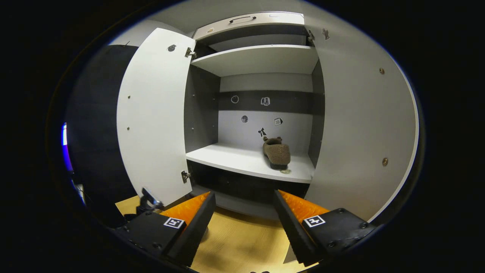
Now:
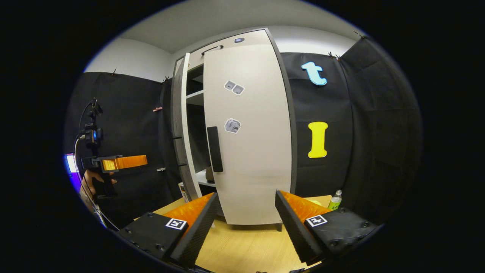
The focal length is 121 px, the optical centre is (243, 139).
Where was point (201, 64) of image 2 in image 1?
[227, 30]
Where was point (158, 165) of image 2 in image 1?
hidden
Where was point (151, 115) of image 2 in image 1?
hidden
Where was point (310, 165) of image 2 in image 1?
hidden
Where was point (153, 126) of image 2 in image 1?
hidden
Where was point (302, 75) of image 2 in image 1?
hidden
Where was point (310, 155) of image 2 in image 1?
hidden
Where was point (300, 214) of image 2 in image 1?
on the gripper
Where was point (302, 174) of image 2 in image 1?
hidden
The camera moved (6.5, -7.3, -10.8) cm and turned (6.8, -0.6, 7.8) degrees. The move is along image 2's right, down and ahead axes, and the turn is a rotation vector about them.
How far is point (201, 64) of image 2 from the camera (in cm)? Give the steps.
Same point in image 1: (227, 30)
Lens distortion: too large to triangulate
Depth by eye: about 45.8 cm
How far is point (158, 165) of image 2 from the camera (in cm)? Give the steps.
Same point in image 1: hidden, so can't triangulate
Depth by eye: about 104.0 cm
